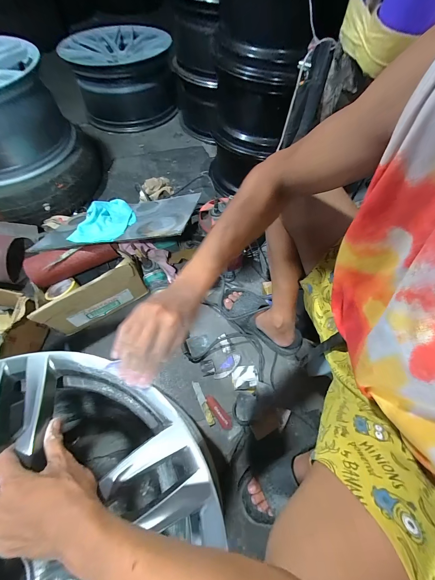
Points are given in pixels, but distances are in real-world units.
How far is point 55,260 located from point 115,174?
0.616 m

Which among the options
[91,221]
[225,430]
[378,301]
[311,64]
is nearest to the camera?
[378,301]

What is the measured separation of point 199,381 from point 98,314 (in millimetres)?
365

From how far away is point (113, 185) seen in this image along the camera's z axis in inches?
42.66

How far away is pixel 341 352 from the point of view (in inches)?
17.56

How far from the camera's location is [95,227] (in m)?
0.761

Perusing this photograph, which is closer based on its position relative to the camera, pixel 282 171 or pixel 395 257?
pixel 395 257

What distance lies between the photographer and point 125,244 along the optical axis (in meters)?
0.774

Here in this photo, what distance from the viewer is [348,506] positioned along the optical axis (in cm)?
24.2

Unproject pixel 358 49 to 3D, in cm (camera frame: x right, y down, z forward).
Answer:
(20.1, -34.3, 34.7)

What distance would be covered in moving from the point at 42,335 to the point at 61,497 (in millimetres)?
573

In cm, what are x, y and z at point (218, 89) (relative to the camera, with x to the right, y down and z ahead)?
(0.6, -79.1, 96.3)

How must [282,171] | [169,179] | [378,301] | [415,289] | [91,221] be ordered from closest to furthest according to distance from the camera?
[415,289]
[378,301]
[282,171]
[91,221]
[169,179]

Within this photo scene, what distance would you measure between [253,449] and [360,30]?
2.559 ft

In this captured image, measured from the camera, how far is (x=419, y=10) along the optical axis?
0.276m

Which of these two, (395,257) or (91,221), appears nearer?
(395,257)

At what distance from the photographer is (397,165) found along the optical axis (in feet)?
0.702

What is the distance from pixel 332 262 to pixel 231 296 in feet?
1.196

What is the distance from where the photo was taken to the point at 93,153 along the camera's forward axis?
1.036m

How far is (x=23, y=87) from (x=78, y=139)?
239 millimetres

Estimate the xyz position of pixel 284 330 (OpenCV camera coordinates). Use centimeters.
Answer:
(18.2, 11.1, 66.2)

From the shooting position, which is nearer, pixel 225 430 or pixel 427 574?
pixel 427 574

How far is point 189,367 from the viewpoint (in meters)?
0.693
